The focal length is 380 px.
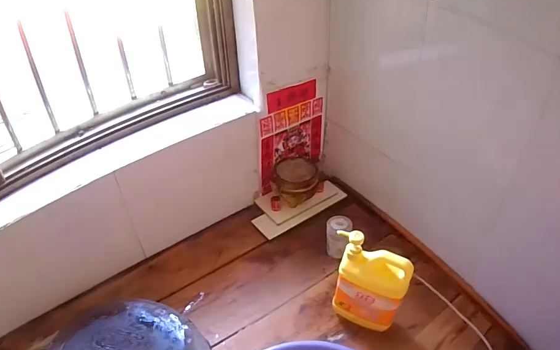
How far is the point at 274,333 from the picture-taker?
799 millimetres

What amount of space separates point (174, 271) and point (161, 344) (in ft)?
0.848

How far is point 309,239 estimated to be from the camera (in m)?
1.042

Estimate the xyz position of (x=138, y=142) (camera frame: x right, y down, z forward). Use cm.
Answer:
(-33.4, -8.7, 86.2)

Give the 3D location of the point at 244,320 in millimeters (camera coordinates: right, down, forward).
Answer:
(-79, 332, 815)

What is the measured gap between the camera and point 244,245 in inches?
39.97

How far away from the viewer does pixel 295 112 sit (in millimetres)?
1066

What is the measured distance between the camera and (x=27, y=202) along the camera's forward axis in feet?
2.338

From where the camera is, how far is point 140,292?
88.4 cm

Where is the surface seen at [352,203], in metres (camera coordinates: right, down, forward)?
(0.223, 0.082, 1.149)

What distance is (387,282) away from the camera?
688 millimetres

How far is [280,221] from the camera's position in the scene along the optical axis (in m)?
1.082

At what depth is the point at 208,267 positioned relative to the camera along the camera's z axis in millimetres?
949
